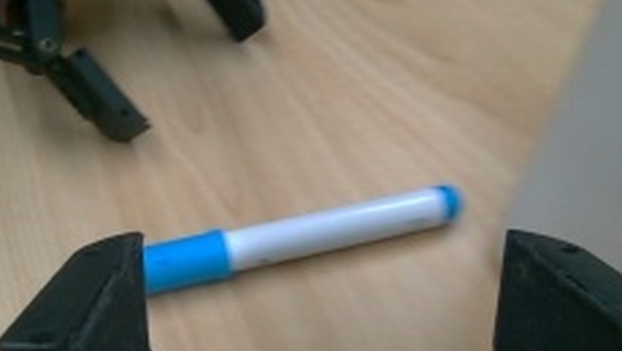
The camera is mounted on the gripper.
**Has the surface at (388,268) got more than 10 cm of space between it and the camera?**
Yes.

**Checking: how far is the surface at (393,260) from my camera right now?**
~21.7 cm.

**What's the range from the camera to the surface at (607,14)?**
~14.2 cm.

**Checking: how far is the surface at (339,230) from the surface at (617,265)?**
~8.8 cm.

